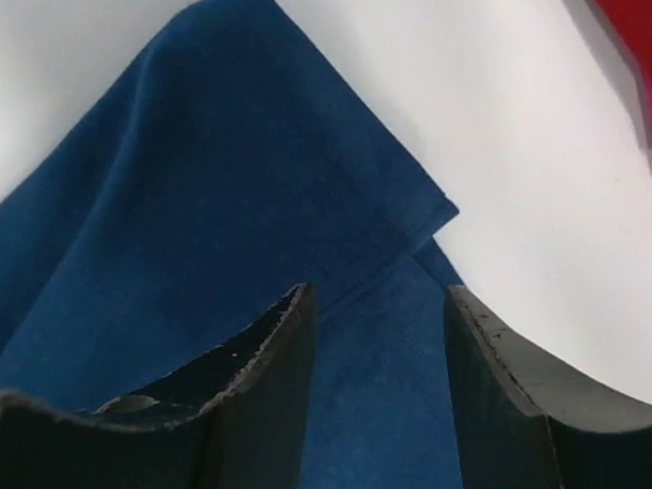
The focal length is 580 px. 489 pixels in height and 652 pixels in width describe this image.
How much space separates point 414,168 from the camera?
6.94 inches

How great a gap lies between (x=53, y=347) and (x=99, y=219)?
4.4 cm

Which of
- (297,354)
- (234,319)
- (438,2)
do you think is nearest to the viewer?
(297,354)

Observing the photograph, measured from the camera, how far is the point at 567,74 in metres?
0.170

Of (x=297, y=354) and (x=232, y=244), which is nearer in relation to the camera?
(x=297, y=354)

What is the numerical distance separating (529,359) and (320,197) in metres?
0.096

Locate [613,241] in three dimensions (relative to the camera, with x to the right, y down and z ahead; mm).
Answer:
(97, -1, 185)

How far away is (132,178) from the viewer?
0.176 metres

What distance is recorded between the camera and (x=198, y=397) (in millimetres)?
81

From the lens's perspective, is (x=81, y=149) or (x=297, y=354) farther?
(x=81, y=149)

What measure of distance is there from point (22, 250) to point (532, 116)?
162 millimetres

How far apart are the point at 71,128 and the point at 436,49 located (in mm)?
110

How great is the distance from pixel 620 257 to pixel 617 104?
0.051 meters

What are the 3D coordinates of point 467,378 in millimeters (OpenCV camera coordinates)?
(27, 26, 108)

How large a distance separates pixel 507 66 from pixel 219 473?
0.147 meters

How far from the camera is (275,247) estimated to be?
180 mm

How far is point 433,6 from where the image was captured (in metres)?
0.165

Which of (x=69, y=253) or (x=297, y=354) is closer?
(x=297, y=354)

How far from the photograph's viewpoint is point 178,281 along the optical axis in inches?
7.23

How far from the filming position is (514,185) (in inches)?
7.06

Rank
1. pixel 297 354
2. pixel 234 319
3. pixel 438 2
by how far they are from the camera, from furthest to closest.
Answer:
pixel 234 319 → pixel 438 2 → pixel 297 354

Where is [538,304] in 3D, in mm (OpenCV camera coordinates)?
(73, 21, 190)

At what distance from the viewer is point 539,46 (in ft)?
0.551
